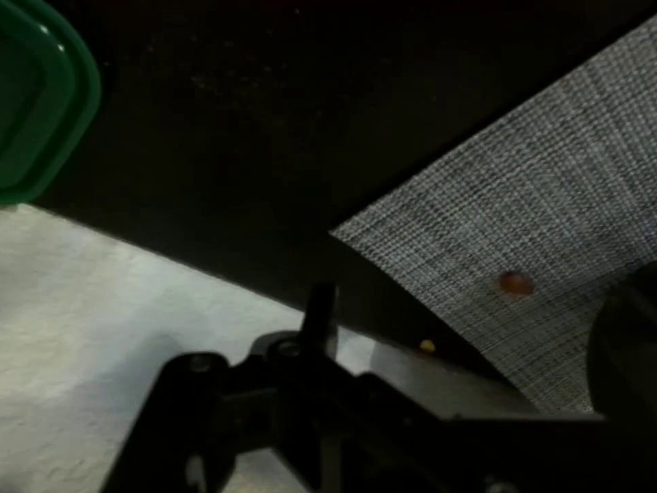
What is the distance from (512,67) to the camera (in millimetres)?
153

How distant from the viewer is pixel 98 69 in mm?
162

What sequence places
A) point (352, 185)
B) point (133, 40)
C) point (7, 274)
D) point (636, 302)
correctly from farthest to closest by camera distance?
point (7, 274)
point (352, 185)
point (133, 40)
point (636, 302)

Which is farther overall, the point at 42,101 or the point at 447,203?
the point at 447,203

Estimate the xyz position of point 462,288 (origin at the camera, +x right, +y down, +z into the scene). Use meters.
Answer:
(0.062, 0.020, 0.228)

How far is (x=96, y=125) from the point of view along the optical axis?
0.177 m

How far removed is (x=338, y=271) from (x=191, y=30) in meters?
0.113

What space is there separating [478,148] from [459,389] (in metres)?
0.165

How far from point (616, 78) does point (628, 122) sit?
0.019m

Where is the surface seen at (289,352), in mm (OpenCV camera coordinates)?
(-9, 24, 114)

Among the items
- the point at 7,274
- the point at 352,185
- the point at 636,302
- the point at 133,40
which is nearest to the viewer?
the point at 636,302

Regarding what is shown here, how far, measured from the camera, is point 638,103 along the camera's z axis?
0.519ft

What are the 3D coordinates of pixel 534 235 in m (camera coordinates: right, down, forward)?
(0.086, -0.005, 0.202)

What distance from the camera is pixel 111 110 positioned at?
0.568ft

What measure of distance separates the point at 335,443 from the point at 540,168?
0.131 m

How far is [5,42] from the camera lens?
0.155 metres

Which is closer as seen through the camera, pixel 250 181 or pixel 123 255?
pixel 250 181

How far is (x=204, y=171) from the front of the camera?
0.189 metres

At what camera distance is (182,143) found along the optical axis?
0.180m

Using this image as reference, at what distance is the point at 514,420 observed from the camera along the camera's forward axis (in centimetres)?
9.3

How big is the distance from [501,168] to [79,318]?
182 millimetres

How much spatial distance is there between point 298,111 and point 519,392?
218 mm

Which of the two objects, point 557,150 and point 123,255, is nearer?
point 557,150
